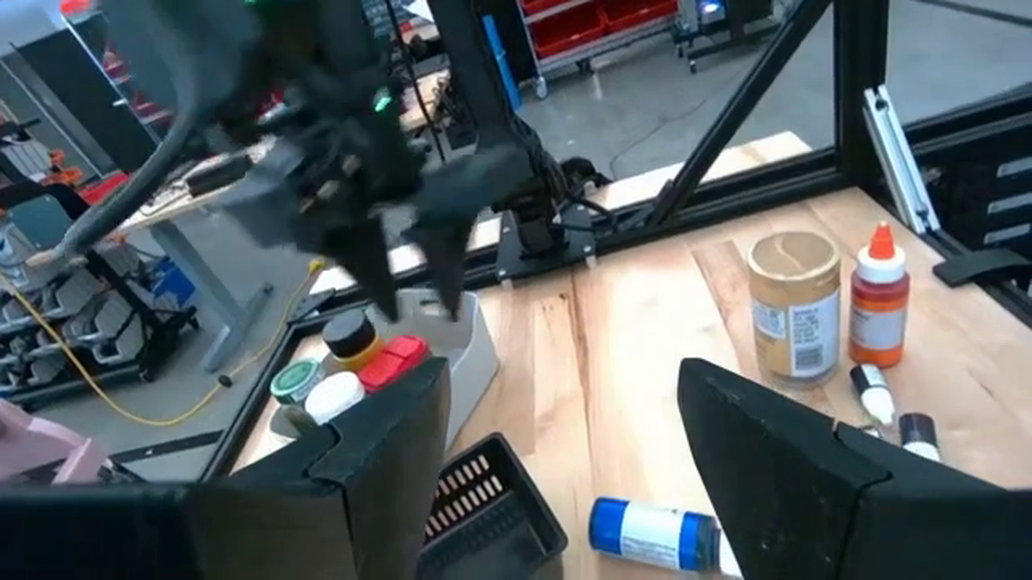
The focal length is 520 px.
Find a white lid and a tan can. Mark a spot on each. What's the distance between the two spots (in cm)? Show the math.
White lid: at (339, 393), depth ≈ 40.2 cm
Tan can: at (794, 258), depth ≈ 36.5 cm
Difference across the image ≈ 34.7 cm
Depth difference = 40.2 - 36.5 = 3.7 cm
Distance = √(difference across the image² + depth difference²) = √(34.7² + 3.7²) = 34.9 cm
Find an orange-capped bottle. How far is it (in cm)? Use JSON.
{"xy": [879, 300], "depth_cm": 35.9}
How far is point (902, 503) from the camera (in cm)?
5.2
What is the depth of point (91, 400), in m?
2.66
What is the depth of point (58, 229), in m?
2.10
